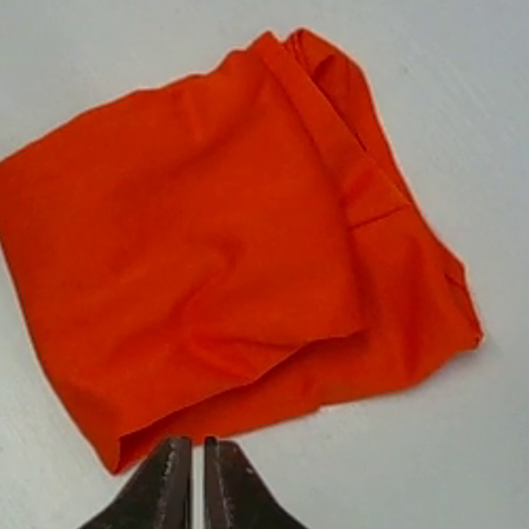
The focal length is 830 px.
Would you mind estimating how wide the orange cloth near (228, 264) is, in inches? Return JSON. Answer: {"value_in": 8.9}
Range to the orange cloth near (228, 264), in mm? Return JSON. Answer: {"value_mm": 450}
